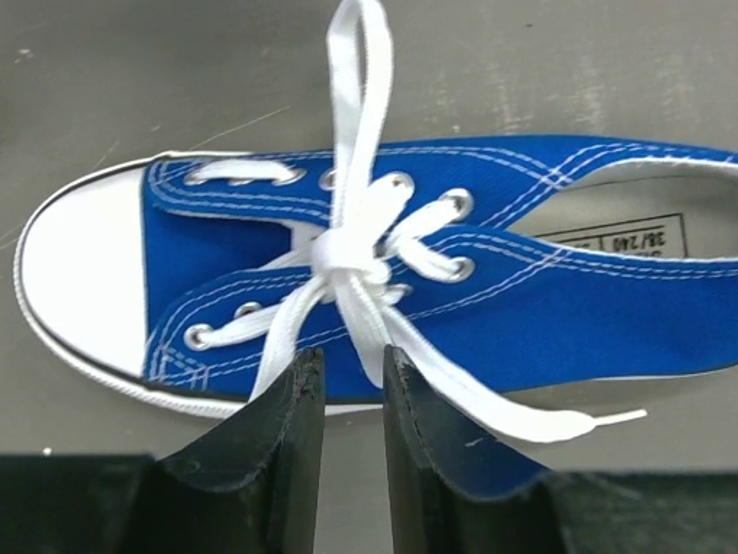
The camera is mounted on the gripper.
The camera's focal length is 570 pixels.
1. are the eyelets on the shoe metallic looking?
Yes, shiny silver rings
2. How far is point (41, 177) from where the picture was taken in centimetres? Just the number.
23.0
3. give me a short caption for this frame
Gripper over a laced shoe
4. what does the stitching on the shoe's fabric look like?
It's white stitching in parallel lines that follow the edges of the fabric and cross near the opening.
5. Which is further off, point (589, 113) or the knot located at (347, 263)?
point (589, 113)
